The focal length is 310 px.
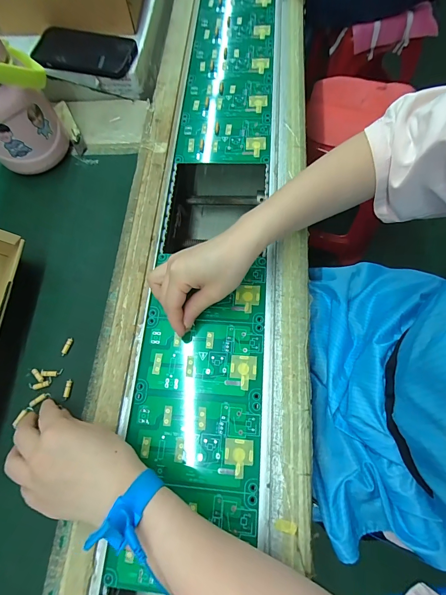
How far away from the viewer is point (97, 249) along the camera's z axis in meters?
0.38

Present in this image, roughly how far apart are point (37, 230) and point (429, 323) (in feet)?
1.48

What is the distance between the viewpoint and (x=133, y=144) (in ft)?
1.46

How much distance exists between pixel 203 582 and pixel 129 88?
0.59 meters

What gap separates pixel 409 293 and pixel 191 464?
390mm

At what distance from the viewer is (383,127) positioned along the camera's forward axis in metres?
0.32

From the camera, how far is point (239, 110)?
1.530 feet

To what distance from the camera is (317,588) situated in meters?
0.24

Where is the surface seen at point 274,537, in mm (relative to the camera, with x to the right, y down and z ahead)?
(46, 213, 272)

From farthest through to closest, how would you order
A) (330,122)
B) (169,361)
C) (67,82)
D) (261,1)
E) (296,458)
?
(330,122), (261,1), (67,82), (169,361), (296,458)

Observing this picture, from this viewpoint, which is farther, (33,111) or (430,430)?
(33,111)

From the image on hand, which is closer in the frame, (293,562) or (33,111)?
(293,562)

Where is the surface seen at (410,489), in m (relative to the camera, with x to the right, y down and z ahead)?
(0.225, 0.230, 0.369)

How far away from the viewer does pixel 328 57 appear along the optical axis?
992 millimetres

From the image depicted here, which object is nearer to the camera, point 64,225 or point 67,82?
point 64,225

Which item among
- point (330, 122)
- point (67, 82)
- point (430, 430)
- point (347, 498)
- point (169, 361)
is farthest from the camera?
point (330, 122)

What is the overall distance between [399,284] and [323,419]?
24.4cm

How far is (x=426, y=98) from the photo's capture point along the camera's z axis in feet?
1.00

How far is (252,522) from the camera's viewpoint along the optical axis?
288 mm

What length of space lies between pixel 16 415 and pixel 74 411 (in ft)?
0.20

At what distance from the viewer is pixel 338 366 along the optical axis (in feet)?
1.47

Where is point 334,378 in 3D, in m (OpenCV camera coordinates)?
(0.161, 0.117, 0.440)

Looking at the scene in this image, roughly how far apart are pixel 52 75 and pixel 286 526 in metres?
0.63
